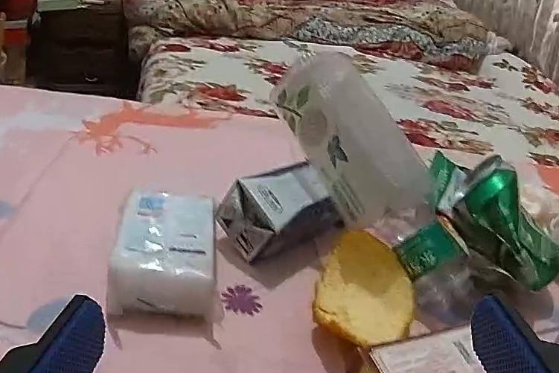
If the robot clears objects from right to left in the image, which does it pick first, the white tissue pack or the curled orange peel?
The curled orange peel.
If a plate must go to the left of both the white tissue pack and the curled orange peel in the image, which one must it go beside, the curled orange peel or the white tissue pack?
The white tissue pack.
